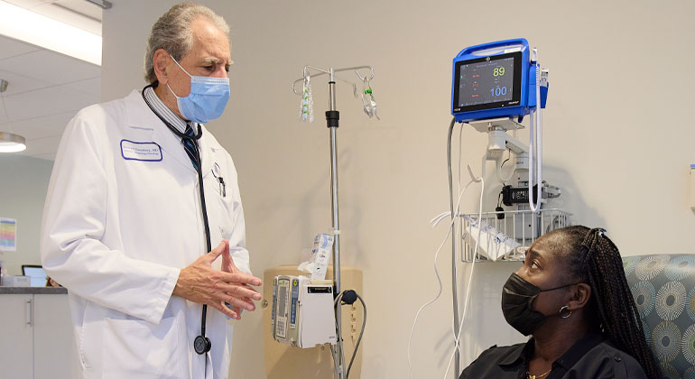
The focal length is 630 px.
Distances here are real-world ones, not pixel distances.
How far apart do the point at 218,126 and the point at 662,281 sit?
2290 millimetres

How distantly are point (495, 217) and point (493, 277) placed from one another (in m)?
0.23

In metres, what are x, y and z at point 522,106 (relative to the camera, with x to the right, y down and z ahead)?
(0.53, -0.25, 1.92)

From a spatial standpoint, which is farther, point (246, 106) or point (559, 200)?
point (246, 106)

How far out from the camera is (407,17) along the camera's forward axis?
108 inches

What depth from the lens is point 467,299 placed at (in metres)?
2.29

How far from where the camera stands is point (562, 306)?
64.8 inches

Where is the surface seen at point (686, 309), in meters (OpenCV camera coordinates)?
(0.80, 0.28, 1.49)

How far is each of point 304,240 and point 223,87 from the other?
51.7 inches

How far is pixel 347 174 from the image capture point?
2816mm

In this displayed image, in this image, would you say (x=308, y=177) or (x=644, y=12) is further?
(x=308, y=177)

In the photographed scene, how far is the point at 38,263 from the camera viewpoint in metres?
8.41

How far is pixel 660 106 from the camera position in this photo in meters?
2.18

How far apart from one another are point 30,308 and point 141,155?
2063 millimetres

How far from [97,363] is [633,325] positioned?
128 cm

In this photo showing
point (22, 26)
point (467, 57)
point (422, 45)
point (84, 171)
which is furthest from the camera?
point (22, 26)

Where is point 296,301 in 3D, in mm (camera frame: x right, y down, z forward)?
(-192, 422, 2377)

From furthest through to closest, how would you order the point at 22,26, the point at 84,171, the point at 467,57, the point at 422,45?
the point at 22,26
the point at 422,45
the point at 467,57
the point at 84,171

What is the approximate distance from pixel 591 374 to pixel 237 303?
2.86 feet

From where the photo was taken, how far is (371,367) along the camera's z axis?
268 centimetres

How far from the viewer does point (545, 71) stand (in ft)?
6.46

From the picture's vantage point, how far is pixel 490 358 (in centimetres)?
187
